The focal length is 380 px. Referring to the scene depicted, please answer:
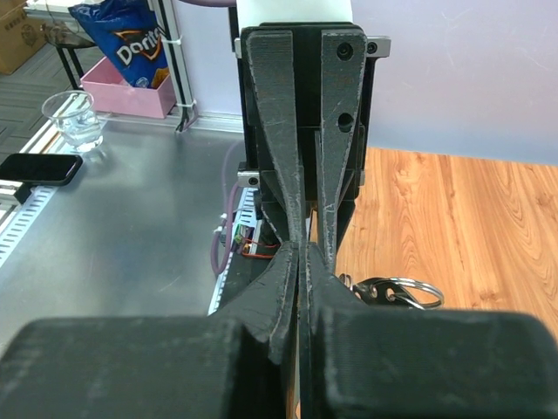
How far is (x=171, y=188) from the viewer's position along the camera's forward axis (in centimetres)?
70.0

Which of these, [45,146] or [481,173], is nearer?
[481,173]

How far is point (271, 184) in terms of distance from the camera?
0.205m

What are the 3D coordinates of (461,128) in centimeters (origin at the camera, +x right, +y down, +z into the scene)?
(38.2, -16.8, 75.7)

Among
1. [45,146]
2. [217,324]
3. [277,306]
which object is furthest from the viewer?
[45,146]

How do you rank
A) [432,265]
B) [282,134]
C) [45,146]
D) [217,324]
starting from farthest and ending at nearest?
[45,146] > [432,265] > [282,134] > [217,324]

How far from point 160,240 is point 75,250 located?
5.27 inches

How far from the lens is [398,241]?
61.9 cm

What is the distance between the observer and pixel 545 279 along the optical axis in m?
0.566

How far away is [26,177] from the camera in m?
0.705

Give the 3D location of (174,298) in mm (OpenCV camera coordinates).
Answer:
(-152, 130, 557)

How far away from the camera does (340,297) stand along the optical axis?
0.089 metres

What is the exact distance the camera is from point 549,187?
2.282 feet

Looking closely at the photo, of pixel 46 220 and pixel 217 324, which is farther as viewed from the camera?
pixel 46 220

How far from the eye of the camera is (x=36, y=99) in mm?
2348

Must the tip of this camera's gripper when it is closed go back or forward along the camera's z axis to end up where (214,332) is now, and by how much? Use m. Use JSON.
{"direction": "back", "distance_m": 0.115}

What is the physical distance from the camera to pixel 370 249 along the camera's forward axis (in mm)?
610

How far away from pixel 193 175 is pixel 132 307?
27.5cm

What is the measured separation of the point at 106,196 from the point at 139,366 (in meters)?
0.722

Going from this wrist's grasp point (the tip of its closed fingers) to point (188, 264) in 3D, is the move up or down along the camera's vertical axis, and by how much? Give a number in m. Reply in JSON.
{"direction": "down", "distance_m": 0.069}

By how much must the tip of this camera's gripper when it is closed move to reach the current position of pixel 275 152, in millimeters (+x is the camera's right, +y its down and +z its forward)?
(-4, -44, 25)

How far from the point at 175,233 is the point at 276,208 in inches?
17.73

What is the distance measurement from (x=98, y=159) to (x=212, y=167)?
0.226 m

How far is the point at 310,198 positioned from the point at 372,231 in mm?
463

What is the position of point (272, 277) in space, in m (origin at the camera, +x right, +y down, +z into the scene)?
(-0.002, 0.019, 0.106)

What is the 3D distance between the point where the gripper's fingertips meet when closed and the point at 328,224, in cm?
2.9

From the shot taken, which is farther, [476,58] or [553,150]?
[553,150]
